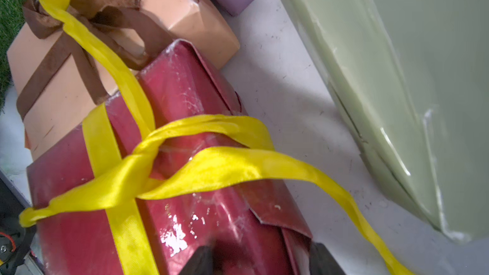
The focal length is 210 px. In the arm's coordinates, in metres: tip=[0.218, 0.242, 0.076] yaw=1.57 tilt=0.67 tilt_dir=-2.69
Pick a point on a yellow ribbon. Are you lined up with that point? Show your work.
Yellow ribbon: at (221, 166)
Going straight down, the gripper lands at: (260, 256)
Gap right in the image ~ -0.012 m
Gap up in the image ~ 0.037 m
Image right, in the arm's axes = (cos(yaw), sin(yaw)) = (cos(1.57), sin(1.57)) = (0.001, 1.000)
Image up, in the arm's axes = (-sin(yaw), cos(yaw)) = (-1.000, 0.001)
Move = gap right * image right + gap up * image up = -0.012 * (0.001, 1.000) + 0.037 * (-1.000, 0.001) = (-0.037, -0.012) m
Goal = tip + move = (0.218, 0.242) + (-0.037, -0.012) = (0.181, 0.230) m
Length of the move = sqrt((-0.037)**2 + (-0.012)**2) = 0.039 m
Lined up (within 0.02 m)? 0.039 >= 0.02, so no
